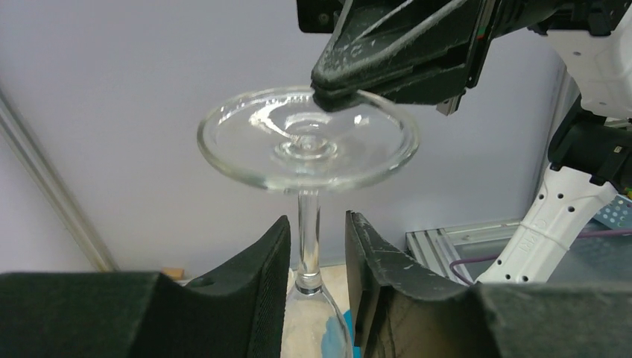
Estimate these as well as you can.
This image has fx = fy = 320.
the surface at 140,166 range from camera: 65.8 cm.
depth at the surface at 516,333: 3.0 cm.
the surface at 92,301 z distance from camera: 3.2 cm.
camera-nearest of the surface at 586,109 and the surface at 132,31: The surface at 586,109.
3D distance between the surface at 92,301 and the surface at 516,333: 4.2 cm.
